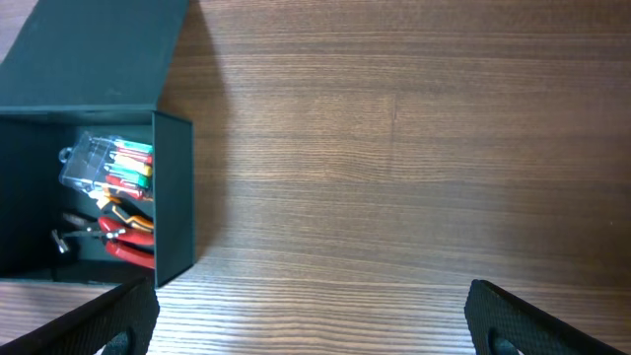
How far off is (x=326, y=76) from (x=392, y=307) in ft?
0.93

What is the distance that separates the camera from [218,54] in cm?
38.6

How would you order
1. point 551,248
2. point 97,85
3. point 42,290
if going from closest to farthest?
point 97,85 → point 551,248 → point 42,290

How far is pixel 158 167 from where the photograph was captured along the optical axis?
1.049ft

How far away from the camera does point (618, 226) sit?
0.35m

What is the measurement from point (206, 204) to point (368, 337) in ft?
0.83

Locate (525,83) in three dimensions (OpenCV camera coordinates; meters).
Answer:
(0.239, -0.105, 0.355)

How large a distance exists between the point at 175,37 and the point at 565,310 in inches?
20.93

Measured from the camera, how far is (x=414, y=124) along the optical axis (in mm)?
367

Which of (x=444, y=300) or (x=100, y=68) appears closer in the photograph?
(x=100, y=68)

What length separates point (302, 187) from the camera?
381mm

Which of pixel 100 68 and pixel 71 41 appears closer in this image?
pixel 100 68

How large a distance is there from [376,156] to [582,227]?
0.24m

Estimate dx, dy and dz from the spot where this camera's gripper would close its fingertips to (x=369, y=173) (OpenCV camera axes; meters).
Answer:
(0.066, -0.039, 0.279)

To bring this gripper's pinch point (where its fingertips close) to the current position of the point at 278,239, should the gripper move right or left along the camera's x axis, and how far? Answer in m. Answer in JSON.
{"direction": "left", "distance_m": 0.041}

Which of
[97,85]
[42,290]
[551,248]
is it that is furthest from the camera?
[42,290]

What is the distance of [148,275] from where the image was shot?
366 mm

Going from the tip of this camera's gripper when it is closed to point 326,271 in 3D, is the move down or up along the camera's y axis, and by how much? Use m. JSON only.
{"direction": "down", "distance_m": 0.078}

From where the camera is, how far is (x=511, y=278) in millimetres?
362

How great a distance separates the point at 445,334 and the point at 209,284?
0.945ft

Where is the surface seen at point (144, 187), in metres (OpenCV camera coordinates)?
(-0.194, 0.013, 0.368)

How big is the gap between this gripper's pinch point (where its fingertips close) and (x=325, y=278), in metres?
0.30

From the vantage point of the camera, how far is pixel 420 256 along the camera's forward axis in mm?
371

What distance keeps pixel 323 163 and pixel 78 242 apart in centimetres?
33.2

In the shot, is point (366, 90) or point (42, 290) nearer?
point (366, 90)

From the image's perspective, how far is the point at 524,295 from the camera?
361 mm

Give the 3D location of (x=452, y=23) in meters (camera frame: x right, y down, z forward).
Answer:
(0.158, -0.174, 0.361)
